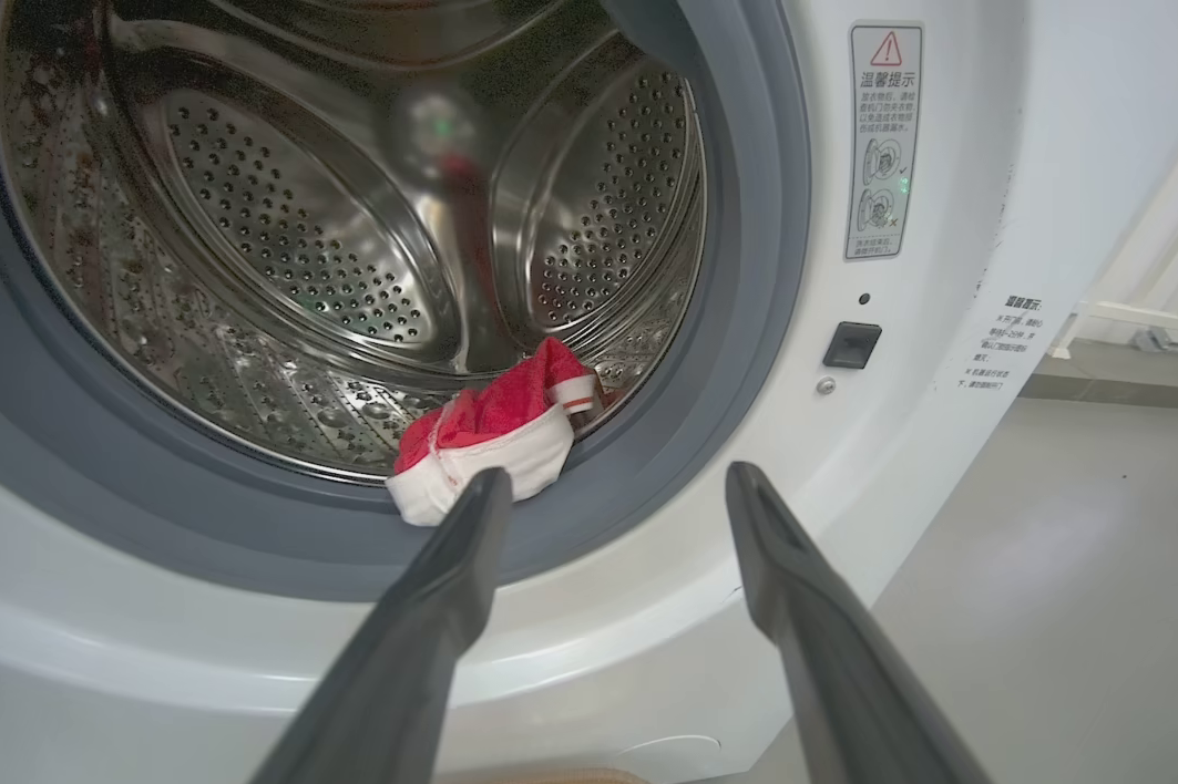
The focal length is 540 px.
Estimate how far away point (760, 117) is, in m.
0.177
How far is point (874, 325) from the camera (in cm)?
24.2
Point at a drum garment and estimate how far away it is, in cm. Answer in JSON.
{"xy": [491, 427], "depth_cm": 28.8}
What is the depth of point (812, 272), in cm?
22.1
